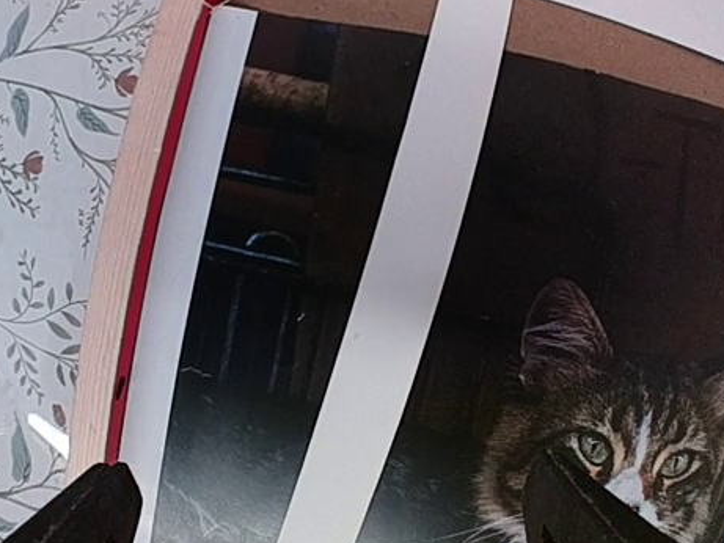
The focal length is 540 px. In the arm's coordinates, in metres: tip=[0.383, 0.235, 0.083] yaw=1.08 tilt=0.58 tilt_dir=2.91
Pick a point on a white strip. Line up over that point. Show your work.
White strip: at (231, 25)
Going straight down, the gripper lands at: (361, 409)
Gap right in the image ≈ -0.041 m
Gap up in the image ≈ 0.130 m
Image right, in the arm's axes = (cos(yaw), sin(yaw)) = (cos(1.08), sin(1.08)) = (0.471, 0.882)
Image up, in the arm's axes = (-sin(yaw), cos(yaw)) = (-0.882, 0.471)
Move = gap right × image right + gap up × image up = -0.041 × (0.471, 0.882) + 0.130 × (-0.882, 0.471) = (-0.134, 0.025) m
Target = tip + move = (0.383, 0.235) + (-0.134, 0.025) = (0.249, 0.260) m
Length of the move = √((-0.134)² + 0.025²) = 0.136 m
Lined up to begin with (within 0.02 m)? 0.136 ≥ 0.02, so no
